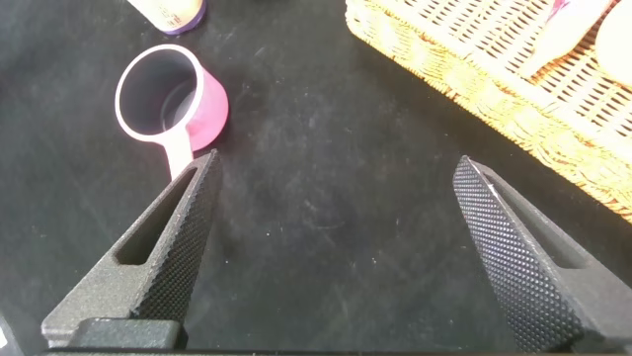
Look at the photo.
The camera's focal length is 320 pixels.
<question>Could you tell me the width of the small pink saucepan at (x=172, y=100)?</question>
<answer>About 9.7 centimeters</answer>
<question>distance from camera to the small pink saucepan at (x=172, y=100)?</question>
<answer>About 33.8 centimeters</answer>
